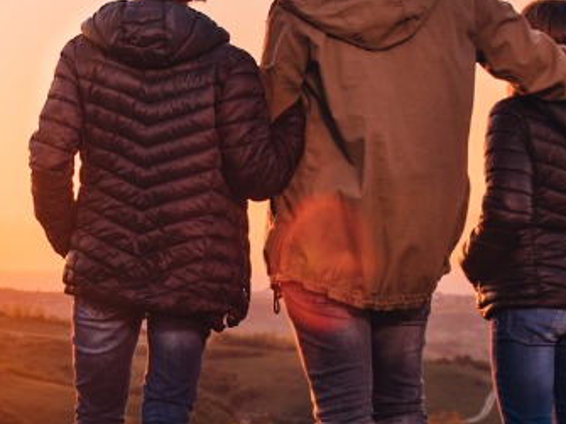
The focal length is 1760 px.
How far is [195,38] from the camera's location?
5.14 metres

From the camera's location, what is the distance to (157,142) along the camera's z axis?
202 inches

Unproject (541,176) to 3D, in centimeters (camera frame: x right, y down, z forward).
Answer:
(81, -12, 602)

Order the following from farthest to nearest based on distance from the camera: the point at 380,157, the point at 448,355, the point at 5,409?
the point at 448,355, the point at 5,409, the point at 380,157

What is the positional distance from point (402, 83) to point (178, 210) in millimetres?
719

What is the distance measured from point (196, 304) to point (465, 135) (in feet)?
2.99

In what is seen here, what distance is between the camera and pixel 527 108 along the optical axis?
233 inches

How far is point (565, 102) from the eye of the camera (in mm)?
5907

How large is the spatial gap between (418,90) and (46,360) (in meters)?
56.6

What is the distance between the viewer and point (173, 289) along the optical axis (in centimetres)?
510

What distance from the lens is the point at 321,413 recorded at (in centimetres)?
518

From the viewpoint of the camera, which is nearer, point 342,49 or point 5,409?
point 342,49

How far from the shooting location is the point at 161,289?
5098 millimetres

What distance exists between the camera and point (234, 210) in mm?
5228

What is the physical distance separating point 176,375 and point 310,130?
81 centimetres

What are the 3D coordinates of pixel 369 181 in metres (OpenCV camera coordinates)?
(0.23, -0.09, 5.10)

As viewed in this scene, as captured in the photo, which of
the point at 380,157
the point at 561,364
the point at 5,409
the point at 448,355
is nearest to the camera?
the point at 380,157

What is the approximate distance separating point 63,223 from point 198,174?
1.46ft

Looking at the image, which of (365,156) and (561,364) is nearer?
(365,156)

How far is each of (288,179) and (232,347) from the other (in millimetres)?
56721

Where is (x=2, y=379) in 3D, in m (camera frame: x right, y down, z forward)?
(-8.16, 4.98, 51.86)

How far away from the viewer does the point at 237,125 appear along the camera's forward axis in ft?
16.8

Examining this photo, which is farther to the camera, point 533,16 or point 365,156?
point 533,16
